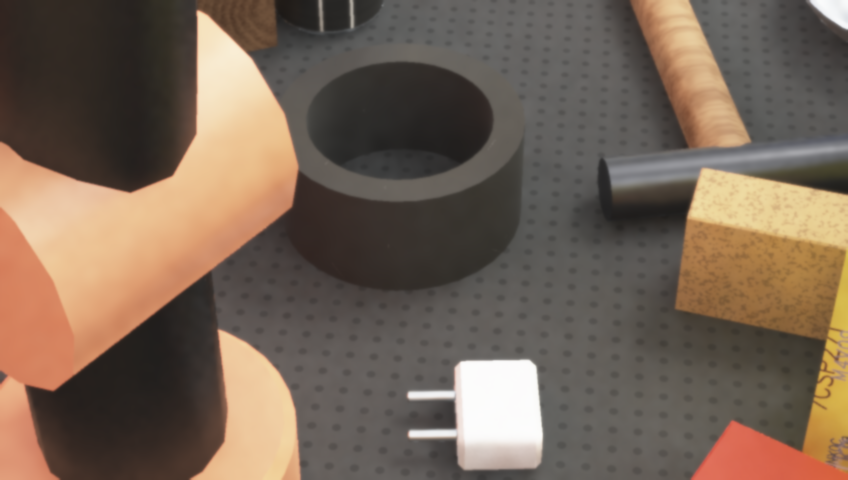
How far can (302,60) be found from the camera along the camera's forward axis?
812 millimetres

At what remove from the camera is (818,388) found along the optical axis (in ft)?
1.929

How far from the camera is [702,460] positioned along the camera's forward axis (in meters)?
0.635

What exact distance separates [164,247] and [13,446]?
136 mm

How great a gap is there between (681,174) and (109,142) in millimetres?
309

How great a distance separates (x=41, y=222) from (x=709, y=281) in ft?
0.975

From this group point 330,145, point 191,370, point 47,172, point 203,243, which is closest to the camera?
point 47,172

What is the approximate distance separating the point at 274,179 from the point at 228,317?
173 millimetres

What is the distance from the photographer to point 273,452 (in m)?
0.593

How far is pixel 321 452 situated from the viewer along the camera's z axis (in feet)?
2.095

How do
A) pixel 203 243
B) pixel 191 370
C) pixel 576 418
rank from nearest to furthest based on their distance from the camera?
pixel 203 243 < pixel 191 370 < pixel 576 418

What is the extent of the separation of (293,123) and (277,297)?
70mm

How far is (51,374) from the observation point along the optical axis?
0.506 m

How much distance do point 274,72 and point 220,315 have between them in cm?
15.8

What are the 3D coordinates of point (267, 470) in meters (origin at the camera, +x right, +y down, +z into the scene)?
(-0.053, 0.078, 0.587)

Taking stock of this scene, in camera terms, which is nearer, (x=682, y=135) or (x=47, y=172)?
(x=47, y=172)

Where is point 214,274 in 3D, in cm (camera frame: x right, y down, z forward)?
(-8.5, 1.4, 70.7)

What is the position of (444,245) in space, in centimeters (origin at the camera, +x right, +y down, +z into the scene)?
(0.8, 0.2, 68.8)

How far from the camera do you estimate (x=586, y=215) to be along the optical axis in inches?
28.85

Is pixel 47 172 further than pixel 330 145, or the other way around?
pixel 330 145

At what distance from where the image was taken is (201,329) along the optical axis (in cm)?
55.3

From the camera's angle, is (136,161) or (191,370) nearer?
(136,161)

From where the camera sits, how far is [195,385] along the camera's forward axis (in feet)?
1.840
